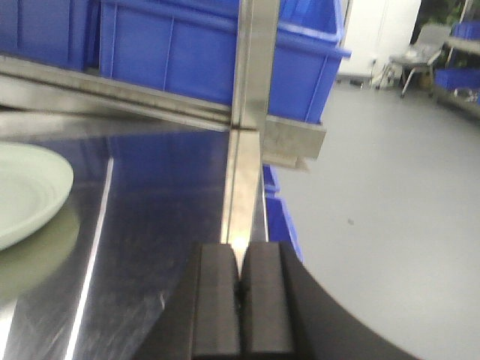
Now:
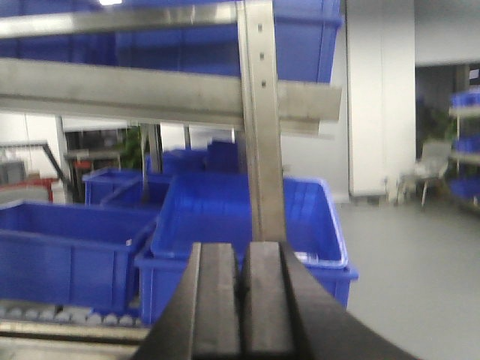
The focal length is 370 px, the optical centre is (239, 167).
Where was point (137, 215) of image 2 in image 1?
out of view
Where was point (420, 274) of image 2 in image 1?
[387, 144]
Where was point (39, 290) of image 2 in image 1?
out of view
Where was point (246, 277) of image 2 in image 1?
on the gripper
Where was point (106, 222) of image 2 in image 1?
out of view
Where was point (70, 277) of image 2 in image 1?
[17, 17]
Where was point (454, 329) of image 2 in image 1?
[408, 189]
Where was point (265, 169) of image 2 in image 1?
out of view
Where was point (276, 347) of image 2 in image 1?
on the gripper
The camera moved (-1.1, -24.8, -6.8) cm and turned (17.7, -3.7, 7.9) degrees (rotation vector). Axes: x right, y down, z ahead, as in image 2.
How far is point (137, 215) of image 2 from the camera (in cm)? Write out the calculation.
Match in image 1: out of view, so can't triangulate
Depth by eye ≈ 109.8 cm
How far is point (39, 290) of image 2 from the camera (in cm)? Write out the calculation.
Match in image 1: out of view, so can't triangulate
Depth by eye ≈ 86.2 cm
